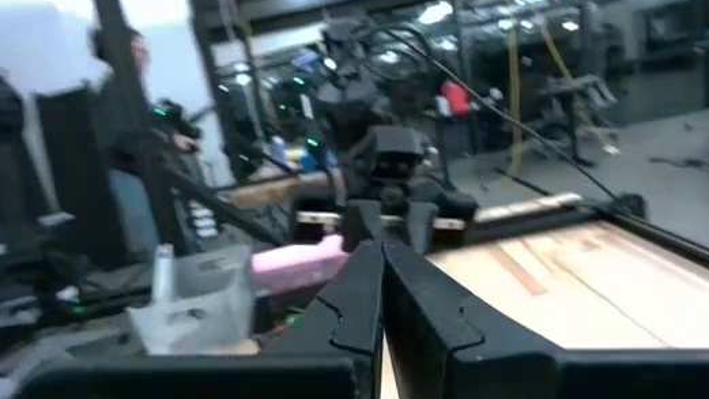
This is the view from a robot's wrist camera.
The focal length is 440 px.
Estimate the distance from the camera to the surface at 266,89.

4.04 meters

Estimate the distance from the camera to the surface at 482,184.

4.06 meters

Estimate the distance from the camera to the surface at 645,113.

4.84 meters

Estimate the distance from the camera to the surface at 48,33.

3.43 meters

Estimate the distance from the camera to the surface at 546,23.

4.53 meters

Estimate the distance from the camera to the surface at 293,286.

0.60 meters

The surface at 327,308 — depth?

0.07 meters

